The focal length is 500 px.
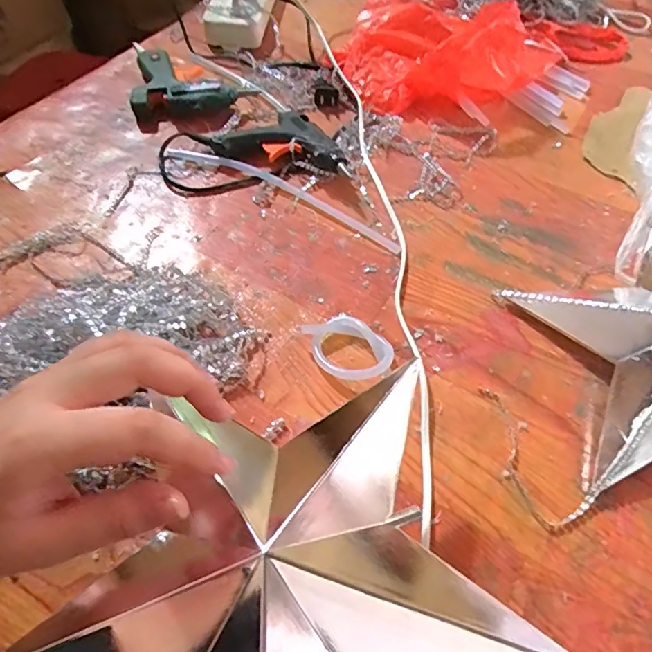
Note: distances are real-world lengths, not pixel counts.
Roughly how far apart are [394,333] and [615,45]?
0.567m

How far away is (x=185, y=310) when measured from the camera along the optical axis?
0.380m

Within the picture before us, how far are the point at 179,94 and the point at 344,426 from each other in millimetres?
468

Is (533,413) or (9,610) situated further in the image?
(533,413)

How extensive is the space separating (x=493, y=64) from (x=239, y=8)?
33.7 cm

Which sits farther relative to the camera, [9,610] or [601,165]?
[601,165]

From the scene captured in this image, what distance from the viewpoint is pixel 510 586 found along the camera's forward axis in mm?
302

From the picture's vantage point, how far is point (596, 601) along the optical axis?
0.981 ft

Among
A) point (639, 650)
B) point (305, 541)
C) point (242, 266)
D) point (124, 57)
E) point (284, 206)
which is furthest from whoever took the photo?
point (124, 57)

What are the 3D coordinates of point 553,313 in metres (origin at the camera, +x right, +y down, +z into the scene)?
(0.180, -0.010, 0.397)

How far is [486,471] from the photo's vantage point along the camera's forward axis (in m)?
0.341

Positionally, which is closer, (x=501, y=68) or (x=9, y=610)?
(x=9, y=610)

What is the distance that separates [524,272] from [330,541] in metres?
0.321

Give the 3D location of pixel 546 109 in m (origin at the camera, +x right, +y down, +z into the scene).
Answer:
(0.260, -0.256, 0.590)

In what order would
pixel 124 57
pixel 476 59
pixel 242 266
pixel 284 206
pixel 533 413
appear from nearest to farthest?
1. pixel 533 413
2. pixel 242 266
3. pixel 284 206
4. pixel 476 59
5. pixel 124 57

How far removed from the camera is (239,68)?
2.061 feet

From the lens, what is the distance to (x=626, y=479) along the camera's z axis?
13.28 inches

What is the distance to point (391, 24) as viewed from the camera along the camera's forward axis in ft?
2.128

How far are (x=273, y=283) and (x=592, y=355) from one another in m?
0.264

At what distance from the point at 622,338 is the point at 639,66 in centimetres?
47.9

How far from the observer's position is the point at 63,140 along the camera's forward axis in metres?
0.564

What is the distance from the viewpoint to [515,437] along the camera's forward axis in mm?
356

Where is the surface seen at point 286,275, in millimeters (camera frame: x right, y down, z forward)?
(-34, -44, 440)
